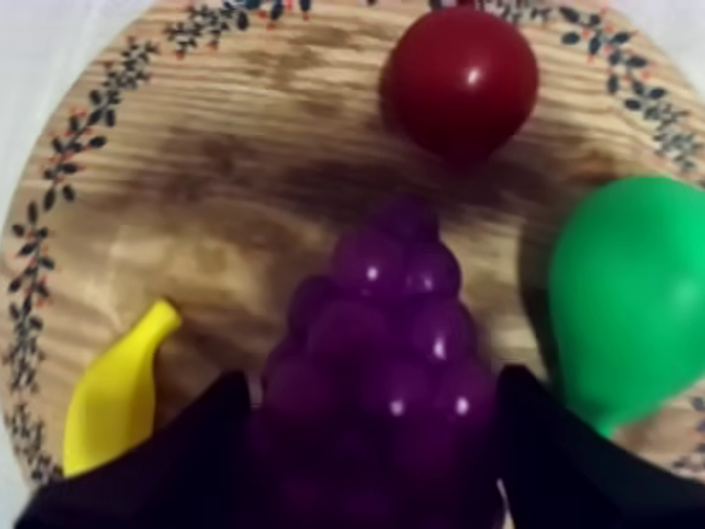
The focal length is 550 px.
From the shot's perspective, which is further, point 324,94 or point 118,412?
point 324,94

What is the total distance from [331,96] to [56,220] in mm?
116

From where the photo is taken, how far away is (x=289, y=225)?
0.189 meters

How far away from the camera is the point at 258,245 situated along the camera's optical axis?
189 mm

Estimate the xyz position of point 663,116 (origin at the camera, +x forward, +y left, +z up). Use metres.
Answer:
(0.169, -0.111, 0.054)

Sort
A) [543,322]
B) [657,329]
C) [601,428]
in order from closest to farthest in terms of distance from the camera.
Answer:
[657,329] < [601,428] < [543,322]

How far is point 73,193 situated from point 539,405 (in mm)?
179

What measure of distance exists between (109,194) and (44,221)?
0.031 meters

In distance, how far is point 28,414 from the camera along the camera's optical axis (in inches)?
7.37

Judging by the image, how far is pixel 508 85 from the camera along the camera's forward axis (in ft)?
0.477

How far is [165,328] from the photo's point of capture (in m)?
0.184

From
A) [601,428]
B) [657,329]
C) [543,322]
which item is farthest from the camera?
[543,322]

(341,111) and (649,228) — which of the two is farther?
(341,111)

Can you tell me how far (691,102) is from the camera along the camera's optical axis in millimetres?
167

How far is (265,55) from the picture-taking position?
0.187 meters

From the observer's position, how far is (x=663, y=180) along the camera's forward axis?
13.6 centimetres

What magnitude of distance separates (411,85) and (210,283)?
0.097 m

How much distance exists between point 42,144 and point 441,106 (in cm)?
15.6

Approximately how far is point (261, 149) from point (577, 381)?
0.430 ft

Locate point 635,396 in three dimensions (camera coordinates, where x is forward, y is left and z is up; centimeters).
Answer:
(13.8, -8.0, -3.8)

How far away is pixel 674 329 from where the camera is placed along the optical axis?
0.122m

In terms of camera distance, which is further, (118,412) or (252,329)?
(252,329)

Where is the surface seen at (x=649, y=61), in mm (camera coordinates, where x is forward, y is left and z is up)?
(169, -108, 75)
